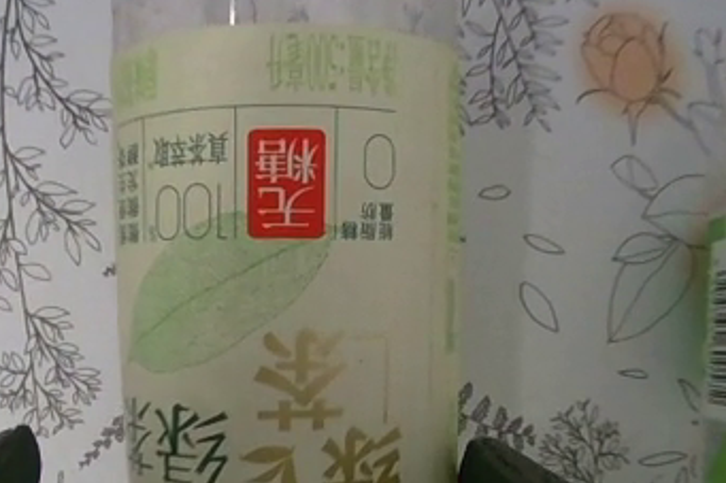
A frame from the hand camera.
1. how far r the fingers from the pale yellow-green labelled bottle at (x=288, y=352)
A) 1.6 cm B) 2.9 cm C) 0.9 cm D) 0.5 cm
B
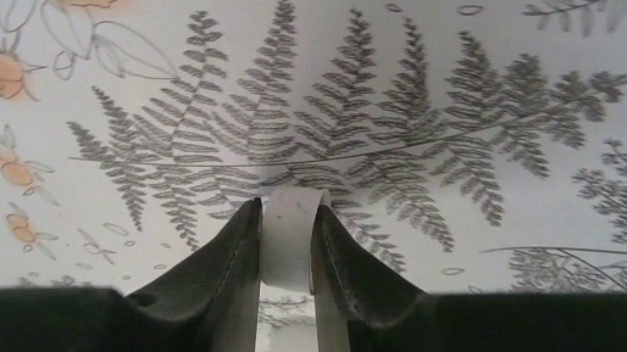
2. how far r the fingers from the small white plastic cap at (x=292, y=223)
1.7 cm
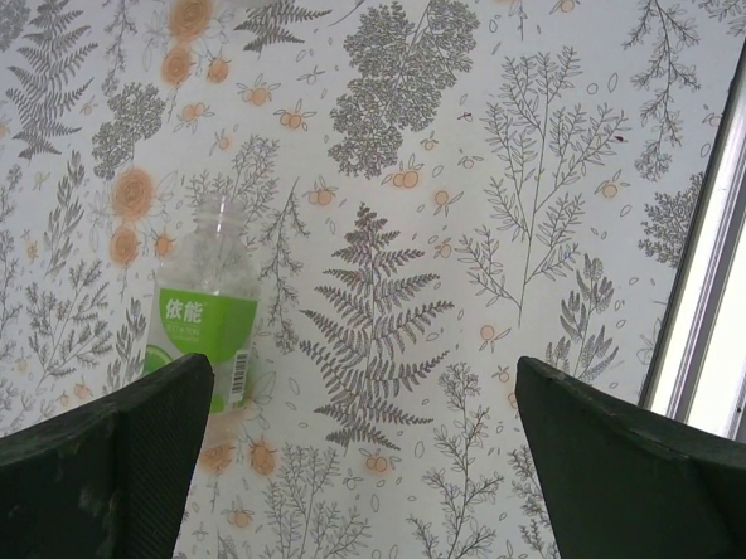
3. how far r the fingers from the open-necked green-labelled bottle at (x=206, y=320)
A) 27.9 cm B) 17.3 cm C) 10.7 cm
B
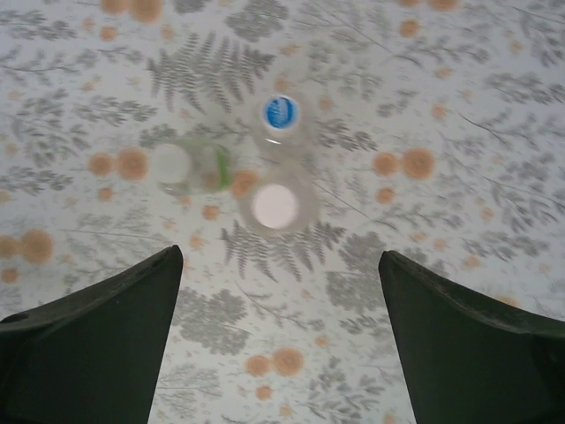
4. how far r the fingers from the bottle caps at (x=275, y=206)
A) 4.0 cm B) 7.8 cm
B
